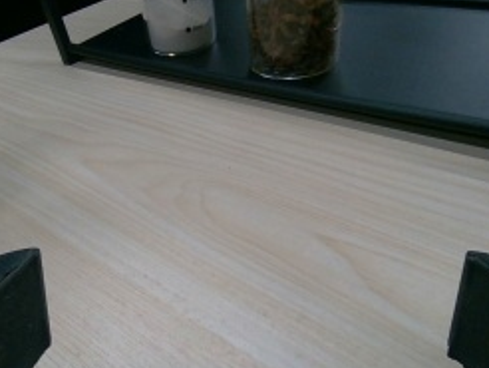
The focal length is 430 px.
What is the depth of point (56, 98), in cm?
34.9
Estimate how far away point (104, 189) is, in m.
0.249
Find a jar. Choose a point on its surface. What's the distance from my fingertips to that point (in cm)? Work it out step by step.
Where the fingertips would meet: pixel (240, 260), depth ≈ 11.2 cm
Jar: pixel (293, 20), depth ≈ 27.6 cm
Ahead = object depth - fingertip depth = 27.6 - 11.2 = 16.4 cm
Right of the fingertips ≈ 4.7 cm
Down from the fingertips ≈ -14.4 cm
Total distance = √(ahead² + right² + down²) = √(16.4² + 4.7² + (-14.4)²) = 22.3 cm
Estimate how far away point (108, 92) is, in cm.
34.5
